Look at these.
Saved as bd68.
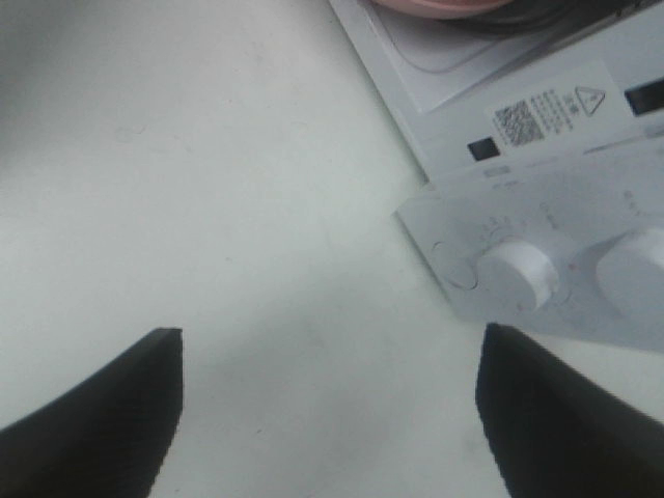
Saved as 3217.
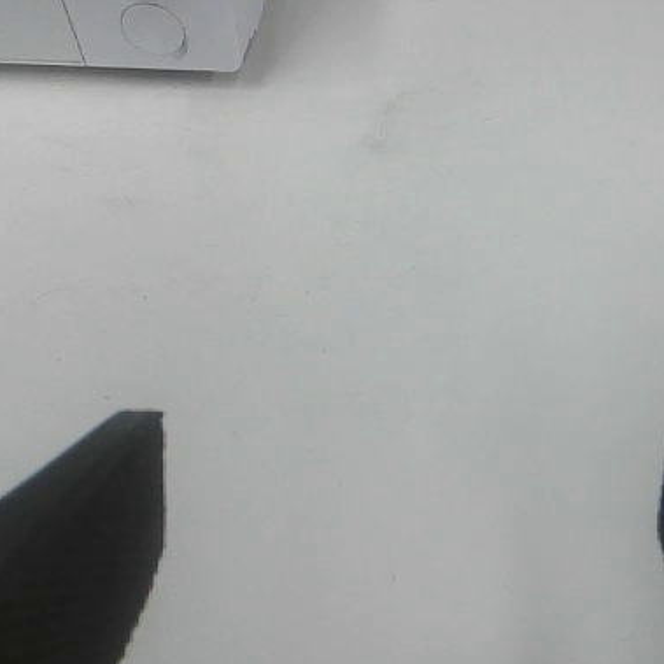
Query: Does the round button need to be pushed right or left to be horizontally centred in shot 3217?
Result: right
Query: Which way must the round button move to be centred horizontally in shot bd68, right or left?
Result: left
